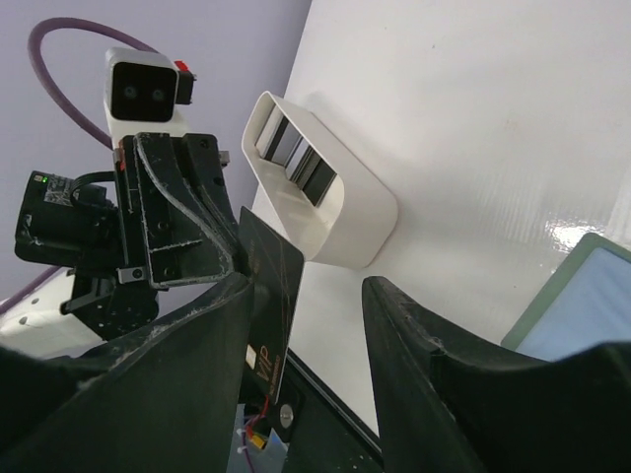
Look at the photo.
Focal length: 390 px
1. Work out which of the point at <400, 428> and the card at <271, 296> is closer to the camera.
the point at <400, 428>
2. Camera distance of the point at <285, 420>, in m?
around 0.493 meters
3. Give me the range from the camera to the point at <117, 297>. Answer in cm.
around 33.1 centimeters
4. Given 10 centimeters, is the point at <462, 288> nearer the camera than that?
nope
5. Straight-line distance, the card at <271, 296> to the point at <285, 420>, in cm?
around 38.3 centimeters
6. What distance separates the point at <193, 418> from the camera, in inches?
around 3.1 inches
